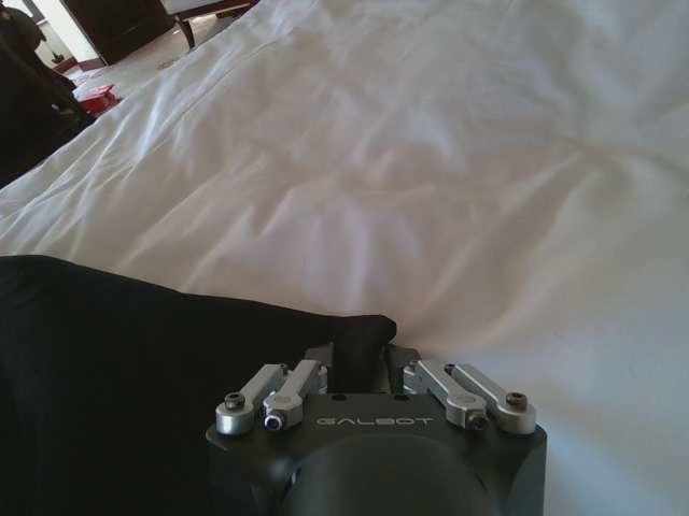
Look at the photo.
**Question:** Guess how far the surface at (397, 85) is from the lens. In inches, please. Tell me briefly.
**Answer:** Roughly 15.5 inches.

**Question:** What's the depth of the surface at (520, 168) in this frame? In inches, please. Tell me briefly.
**Answer:** Looks like 11.0 inches.

**Question:** I want to know how far the surface at (81, 106) is from the camera. In inches, please. Tell me briefly.
**Answer:** Somewhere near 116.5 inches.

**Question:** Please tell me the depth of the surface at (142, 212) as seen from the camera. In inches, please. Tell me briefly.
**Answer:** I'd estimate 14.7 inches.

